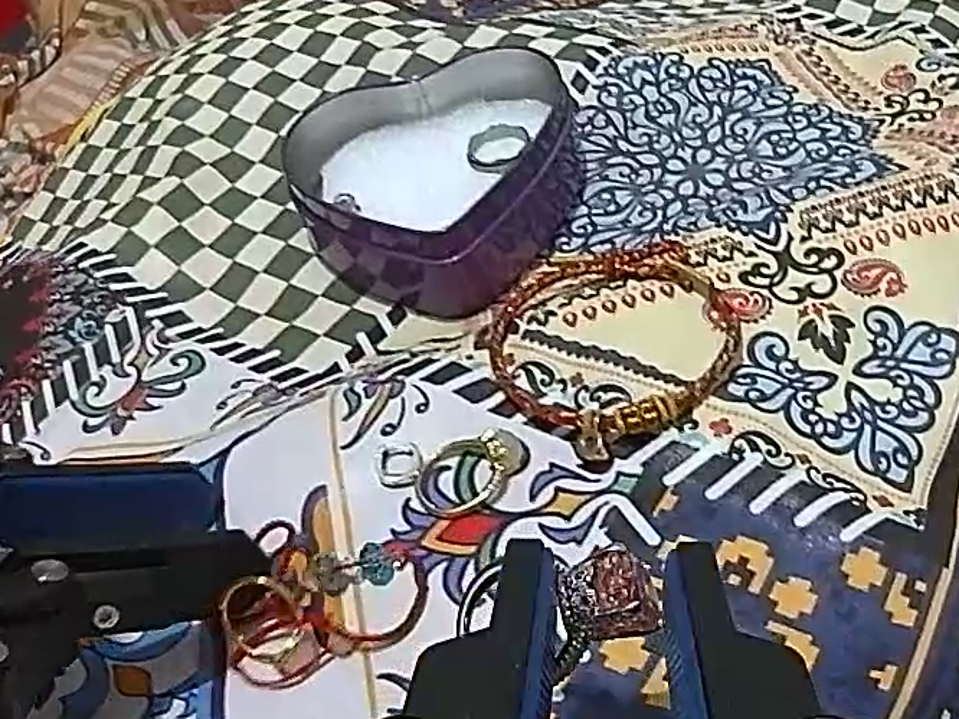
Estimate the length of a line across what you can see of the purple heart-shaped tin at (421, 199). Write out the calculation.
Physical size ≈ 9.0 cm
Edge pixels: (312, 233), (579, 152)
Apparent size = sqrt((579 - 312)^2 + (233 - 152)^2) = 279 px
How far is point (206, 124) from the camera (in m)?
0.343
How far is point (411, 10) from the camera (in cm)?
39.9
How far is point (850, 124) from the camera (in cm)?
30.6
